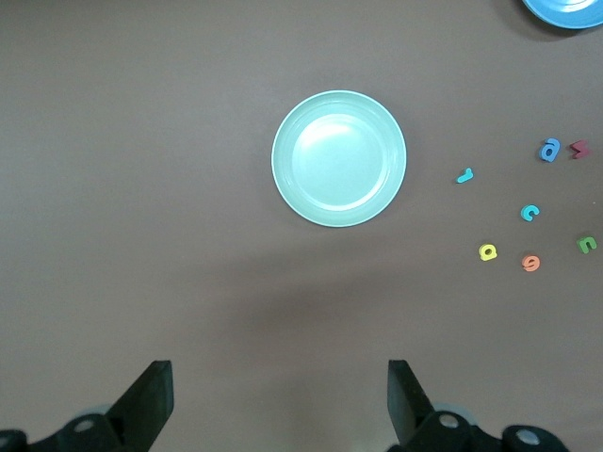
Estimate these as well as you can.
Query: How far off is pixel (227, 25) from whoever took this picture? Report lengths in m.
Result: About 0.522 meters from the camera.
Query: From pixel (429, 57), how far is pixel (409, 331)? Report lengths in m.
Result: Approximately 0.431 meters.
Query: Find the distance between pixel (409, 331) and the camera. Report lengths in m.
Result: It's 0.607 meters away.
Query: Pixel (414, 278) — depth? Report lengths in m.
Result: Estimated at 0.592 meters.
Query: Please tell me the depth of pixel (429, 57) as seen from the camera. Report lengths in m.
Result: I'd say 0.536 meters.
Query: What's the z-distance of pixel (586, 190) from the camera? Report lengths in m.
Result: The camera is 0.575 meters from pixel (586, 190).
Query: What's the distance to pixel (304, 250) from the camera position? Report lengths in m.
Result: 0.580 meters, roughly.
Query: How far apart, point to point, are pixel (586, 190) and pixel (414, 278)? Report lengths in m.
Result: They're about 0.305 meters apart.
